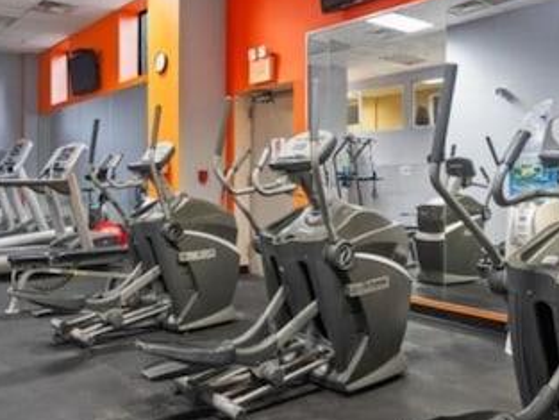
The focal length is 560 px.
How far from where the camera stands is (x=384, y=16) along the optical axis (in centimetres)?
506

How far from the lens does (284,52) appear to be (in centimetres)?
587

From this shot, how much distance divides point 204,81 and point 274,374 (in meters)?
4.20

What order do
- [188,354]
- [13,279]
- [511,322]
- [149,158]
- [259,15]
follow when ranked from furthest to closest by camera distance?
[259,15]
[13,279]
[149,158]
[188,354]
[511,322]

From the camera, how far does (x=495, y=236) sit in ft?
17.5

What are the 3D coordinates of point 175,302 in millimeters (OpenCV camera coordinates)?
(-779, 680, 4192)

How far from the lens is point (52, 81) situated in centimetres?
1078

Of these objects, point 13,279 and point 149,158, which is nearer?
point 149,158

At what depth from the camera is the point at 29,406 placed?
2822mm

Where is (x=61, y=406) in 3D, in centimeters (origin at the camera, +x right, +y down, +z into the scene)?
(-111, 99, 284)

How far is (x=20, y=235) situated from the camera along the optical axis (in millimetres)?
7173

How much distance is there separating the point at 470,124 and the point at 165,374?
3722 mm

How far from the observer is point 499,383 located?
342 cm

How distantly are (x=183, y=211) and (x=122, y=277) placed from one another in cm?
98

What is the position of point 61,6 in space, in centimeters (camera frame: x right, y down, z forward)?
(-339, -317, 819)

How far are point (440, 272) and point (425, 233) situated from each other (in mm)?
384

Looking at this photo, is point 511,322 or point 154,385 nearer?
point 511,322

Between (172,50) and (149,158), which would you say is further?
(172,50)

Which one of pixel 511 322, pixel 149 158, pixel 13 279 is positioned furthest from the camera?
pixel 13 279

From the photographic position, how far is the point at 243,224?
6.57 meters

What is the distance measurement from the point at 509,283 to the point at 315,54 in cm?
389

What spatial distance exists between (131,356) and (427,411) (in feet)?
5.93

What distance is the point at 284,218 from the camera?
3525 mm
